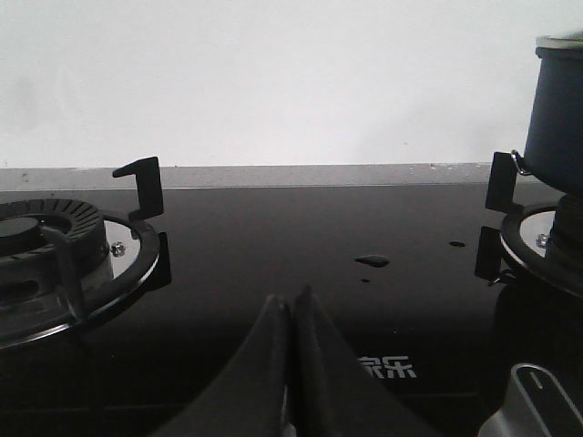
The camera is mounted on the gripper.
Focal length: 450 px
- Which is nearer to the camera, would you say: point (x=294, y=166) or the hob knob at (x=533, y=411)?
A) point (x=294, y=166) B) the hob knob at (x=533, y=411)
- B)
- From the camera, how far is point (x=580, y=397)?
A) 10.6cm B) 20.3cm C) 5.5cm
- B)
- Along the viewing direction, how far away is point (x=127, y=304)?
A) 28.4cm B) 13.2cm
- A)
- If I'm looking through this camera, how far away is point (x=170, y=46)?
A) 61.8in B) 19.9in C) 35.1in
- B)
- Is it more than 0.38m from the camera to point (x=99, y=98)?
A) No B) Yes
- B)
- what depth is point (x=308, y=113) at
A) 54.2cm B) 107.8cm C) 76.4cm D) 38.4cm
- A)
